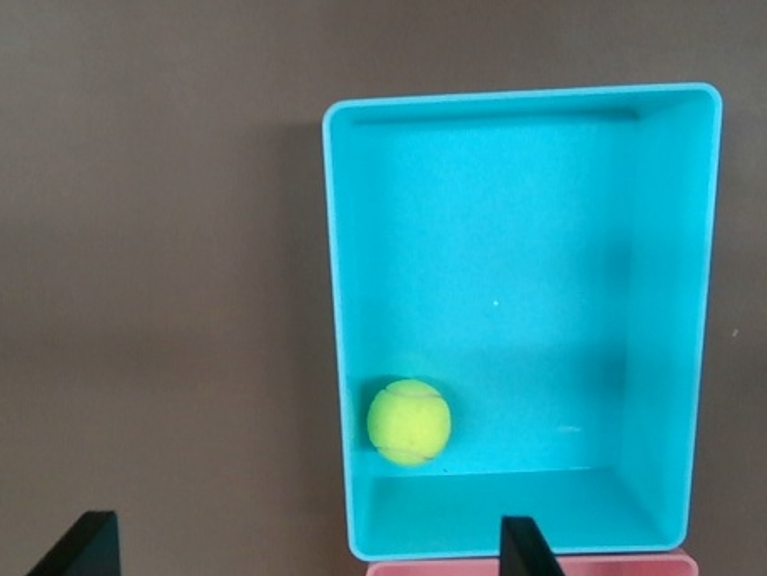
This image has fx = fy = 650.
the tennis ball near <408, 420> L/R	right
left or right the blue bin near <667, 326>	right
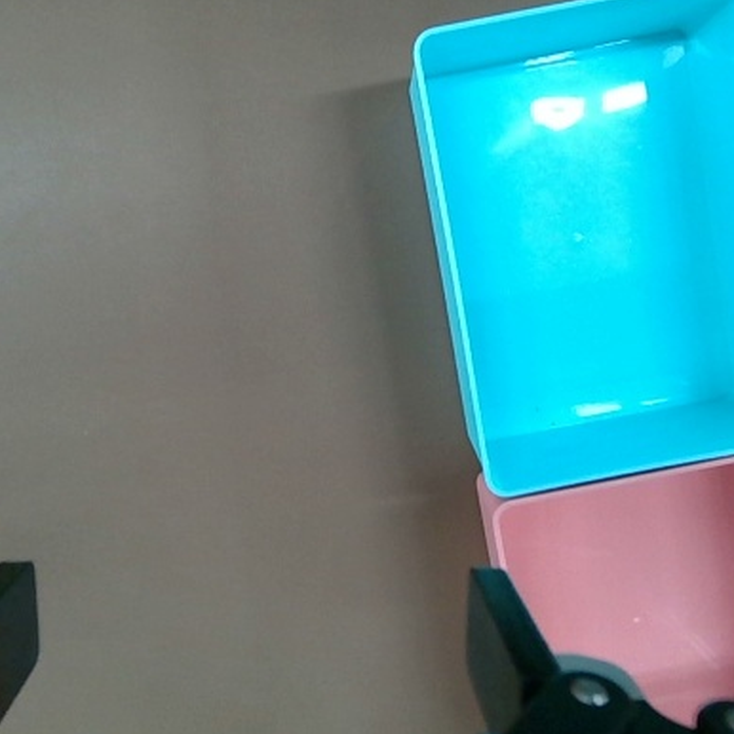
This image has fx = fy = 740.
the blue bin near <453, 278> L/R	right
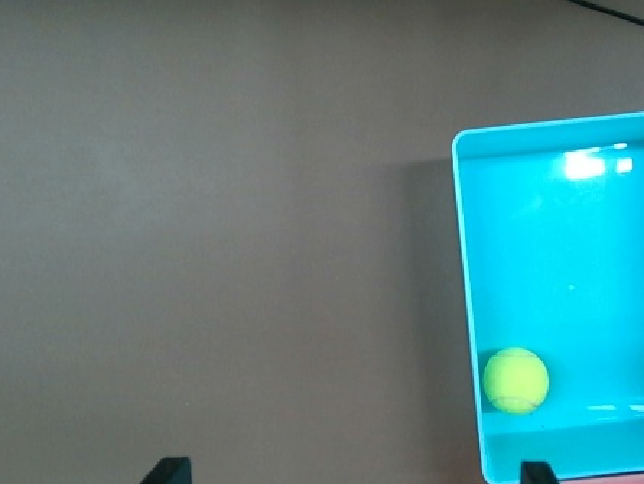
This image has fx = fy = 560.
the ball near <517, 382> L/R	right
